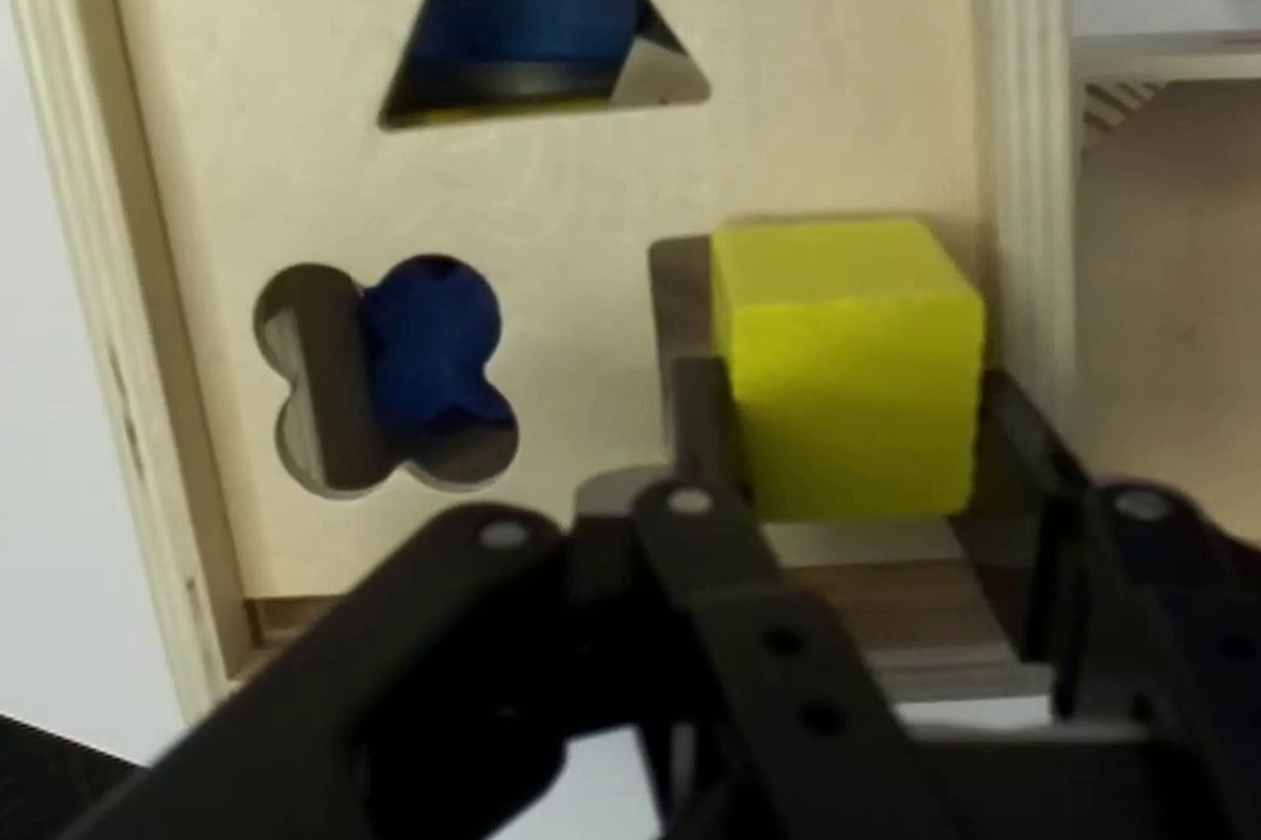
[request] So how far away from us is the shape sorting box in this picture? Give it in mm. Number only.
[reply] 184
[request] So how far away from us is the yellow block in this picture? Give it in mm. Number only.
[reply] 157
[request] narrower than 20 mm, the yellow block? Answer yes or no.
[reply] No
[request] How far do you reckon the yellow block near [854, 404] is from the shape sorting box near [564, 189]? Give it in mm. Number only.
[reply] 54
